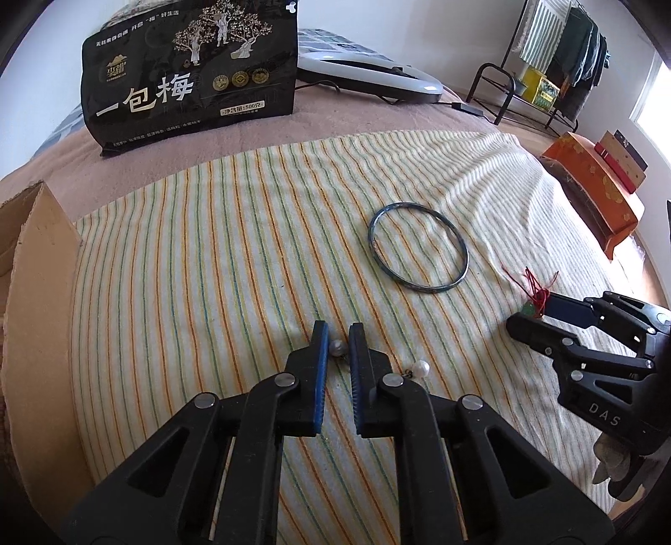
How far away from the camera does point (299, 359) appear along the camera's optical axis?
0.296ft

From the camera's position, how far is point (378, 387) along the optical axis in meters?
0.074

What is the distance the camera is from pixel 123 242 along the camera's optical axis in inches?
5.12

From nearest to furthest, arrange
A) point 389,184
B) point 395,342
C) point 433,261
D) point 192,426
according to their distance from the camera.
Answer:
1. point 192,426
2. point 395,342
3. point 433,261
4. point 389,184

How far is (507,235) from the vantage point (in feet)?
0.593

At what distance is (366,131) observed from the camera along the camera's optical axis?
239 mm

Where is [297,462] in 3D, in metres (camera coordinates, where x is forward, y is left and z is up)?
(0.087, 0.017, -0.085)

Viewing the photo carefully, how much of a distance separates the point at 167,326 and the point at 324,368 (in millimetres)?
86

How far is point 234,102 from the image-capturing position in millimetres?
204

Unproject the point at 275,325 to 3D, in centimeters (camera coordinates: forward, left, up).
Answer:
(12.0, 2.9, -2.9)

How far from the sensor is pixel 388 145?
8.73 inches

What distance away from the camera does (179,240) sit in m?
0.137

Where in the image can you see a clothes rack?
(562, 55)

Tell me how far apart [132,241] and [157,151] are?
0.115m

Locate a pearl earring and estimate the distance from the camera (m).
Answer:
(337, 348), 0.116 m

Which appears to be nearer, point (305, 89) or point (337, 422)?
point (337, 422)

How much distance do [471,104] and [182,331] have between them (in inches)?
79.43

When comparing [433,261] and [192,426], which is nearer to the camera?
[192,426]

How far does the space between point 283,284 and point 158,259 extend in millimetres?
80
